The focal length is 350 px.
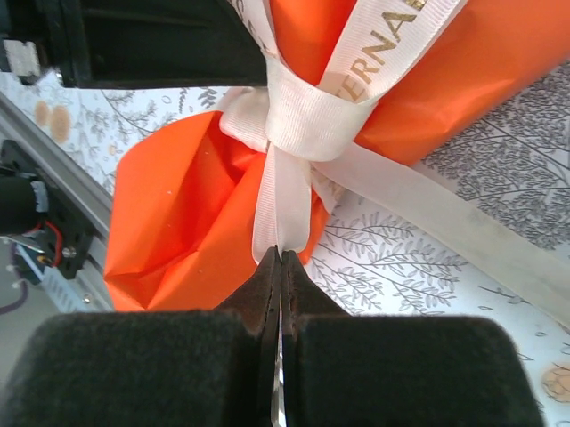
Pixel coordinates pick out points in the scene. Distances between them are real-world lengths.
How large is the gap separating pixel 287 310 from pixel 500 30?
0.12 meters

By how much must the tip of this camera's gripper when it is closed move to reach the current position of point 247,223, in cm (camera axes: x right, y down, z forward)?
(-1.6, -1.4, 0.3)

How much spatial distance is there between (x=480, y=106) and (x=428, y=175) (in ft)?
0.18

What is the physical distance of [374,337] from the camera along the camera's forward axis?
1.30 inches

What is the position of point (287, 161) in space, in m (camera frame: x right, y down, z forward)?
(0.000, -0.019, 0.134)

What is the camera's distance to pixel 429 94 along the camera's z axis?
142 mm

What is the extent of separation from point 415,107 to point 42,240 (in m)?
0.41

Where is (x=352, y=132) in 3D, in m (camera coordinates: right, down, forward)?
(0.024, -0.029, 0.128)

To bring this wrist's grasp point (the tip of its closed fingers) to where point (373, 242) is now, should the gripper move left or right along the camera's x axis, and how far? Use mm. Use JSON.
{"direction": "right", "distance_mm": 53}

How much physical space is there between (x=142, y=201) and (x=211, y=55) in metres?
0.07

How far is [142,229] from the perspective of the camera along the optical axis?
0.495ft

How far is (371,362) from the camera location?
0.103 feet

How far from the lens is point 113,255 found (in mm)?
152

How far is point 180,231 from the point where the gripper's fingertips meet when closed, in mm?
47

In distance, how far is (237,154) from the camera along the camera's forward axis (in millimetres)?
164

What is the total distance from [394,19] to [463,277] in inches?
5.32

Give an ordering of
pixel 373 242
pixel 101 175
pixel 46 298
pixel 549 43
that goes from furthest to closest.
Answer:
1. pixel 46 298
2. pixel 101 175
3. pixel 373 242
4. pixel 549 43

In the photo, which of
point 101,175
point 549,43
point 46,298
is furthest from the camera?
point 46,298

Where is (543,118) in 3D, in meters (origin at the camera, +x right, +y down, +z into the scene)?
(0.120, -0.044, 0.162)

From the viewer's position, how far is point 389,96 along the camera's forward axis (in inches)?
5.85

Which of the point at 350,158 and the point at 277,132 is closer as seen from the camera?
the point at 277,132

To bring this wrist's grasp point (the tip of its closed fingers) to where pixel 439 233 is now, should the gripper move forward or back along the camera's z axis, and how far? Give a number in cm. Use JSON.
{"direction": "forward", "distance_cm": 3.8}

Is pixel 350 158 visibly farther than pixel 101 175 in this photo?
No

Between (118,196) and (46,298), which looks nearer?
(118,196)

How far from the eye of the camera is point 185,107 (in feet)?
0.91

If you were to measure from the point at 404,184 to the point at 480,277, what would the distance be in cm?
6.1

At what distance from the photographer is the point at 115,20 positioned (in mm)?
122
